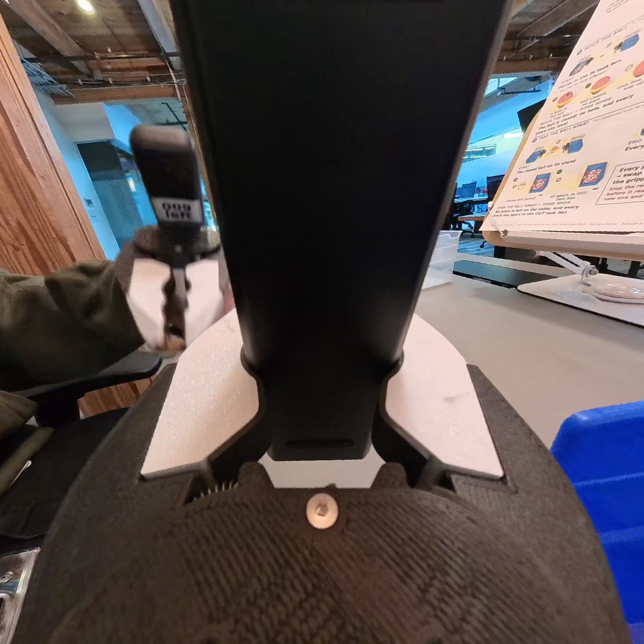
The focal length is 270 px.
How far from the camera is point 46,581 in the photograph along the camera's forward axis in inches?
1.75

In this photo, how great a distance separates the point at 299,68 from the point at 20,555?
1.080ft

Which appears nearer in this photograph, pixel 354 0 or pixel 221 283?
pixel 354 0

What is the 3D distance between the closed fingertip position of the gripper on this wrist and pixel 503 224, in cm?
42.5

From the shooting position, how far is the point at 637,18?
34.1 cm

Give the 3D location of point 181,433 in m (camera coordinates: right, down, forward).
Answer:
(-0.035, 0.028, 0.068)

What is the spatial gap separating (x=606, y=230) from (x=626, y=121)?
0.139 m

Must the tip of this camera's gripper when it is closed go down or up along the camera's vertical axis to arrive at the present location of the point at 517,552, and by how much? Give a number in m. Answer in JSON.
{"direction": "down", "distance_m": 0.047}

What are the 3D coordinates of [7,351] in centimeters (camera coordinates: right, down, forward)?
(-40.4, 3.8, 34.8)

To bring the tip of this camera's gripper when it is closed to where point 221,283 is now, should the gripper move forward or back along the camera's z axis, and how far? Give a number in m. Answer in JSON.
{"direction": "forward", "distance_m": 0.087}

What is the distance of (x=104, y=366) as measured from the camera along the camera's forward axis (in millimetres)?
415

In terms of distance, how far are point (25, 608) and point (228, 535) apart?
0.031m

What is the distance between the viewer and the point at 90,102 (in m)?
3.990

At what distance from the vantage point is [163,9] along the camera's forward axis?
3296 mm

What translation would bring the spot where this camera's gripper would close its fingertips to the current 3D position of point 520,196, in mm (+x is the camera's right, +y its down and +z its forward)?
(304, -184, 269)

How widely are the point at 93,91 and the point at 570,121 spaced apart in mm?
5967

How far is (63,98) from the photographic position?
3.870m

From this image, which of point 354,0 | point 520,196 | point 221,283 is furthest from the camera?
point 520,196

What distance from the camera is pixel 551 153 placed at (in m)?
0.390

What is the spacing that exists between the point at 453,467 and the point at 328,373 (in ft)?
0.133

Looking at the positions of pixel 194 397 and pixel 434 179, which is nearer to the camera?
pixel 434 179

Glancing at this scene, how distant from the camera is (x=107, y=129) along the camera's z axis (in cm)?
417.4

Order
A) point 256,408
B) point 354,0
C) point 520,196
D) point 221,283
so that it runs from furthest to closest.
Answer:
point 520,196 → point 221,283 → point 256,408 → point 354,0

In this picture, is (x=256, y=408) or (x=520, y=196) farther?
(x=520, y=196)

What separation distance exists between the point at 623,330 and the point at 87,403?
1207 mm

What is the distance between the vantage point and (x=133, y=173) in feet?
15.785

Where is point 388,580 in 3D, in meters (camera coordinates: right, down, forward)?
(0.010, 0.040, 0.042)
